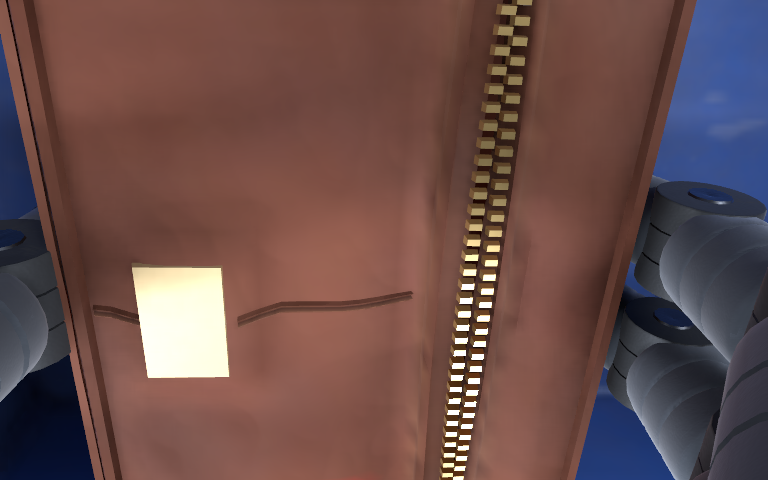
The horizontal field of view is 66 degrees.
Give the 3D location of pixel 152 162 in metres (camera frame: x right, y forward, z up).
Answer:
(-0.043, 0.109, 0.014)

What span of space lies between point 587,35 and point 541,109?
1.5cm

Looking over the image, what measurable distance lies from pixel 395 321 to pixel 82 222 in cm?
6.7

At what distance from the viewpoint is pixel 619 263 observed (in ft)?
0.41

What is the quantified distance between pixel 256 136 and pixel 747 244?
0.293 feet

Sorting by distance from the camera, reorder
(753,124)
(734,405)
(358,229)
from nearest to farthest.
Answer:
1. (734,405)
2. (358,229)
3. (753,124)

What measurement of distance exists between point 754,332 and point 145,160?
4.09 inches

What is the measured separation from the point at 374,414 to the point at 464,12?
9.1cm

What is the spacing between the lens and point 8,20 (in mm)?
97

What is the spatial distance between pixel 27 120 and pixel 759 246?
0.13m

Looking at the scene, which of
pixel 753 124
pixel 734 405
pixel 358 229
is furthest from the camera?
pixel 753 124

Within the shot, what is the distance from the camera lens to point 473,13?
10.4 cm

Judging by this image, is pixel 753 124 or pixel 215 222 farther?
pixel 753 124

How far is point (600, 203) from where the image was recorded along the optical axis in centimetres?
11.7

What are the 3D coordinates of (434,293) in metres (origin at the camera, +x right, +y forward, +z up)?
(0.011, 0.128, -0.012)

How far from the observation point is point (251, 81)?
102 millimetres

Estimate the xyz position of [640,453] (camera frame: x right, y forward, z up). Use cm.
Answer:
(11.2, 25.9, -9.3)

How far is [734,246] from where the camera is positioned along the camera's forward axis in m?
0.10

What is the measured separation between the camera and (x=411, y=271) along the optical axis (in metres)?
0.13

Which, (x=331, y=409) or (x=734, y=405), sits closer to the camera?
(x=734, y=405)

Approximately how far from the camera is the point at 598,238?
121 millimetres

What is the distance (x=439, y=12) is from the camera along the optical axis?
0.350ft

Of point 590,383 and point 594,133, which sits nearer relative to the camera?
point 594,133
